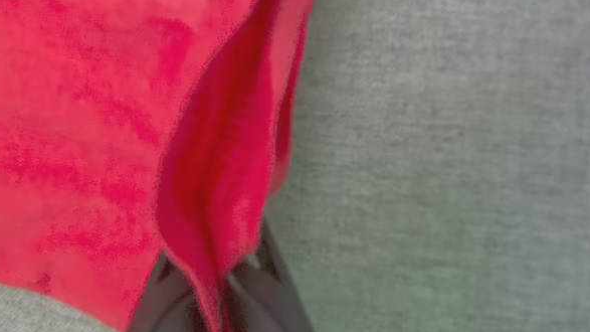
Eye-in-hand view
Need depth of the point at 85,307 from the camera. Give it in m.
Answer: About 0.121 m.
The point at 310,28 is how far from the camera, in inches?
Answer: Depth: 4.9 in.
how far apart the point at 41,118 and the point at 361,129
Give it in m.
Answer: Straight line: 0.081 m.
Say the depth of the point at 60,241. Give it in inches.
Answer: 4.8 in or so.
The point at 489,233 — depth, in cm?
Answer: Its depth is about 12.0 cm.
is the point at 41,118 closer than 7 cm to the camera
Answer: No
